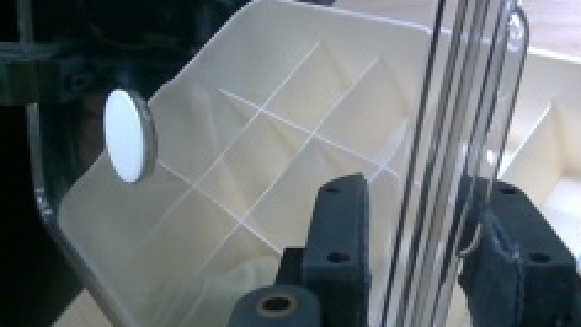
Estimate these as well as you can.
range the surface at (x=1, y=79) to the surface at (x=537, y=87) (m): 0.26
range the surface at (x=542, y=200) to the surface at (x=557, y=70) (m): 0.07
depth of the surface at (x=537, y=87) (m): 0.22
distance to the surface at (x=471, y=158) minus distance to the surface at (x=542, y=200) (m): -0.16
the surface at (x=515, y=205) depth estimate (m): 0.09
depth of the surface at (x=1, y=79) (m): 0.30
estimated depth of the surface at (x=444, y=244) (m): 0.09
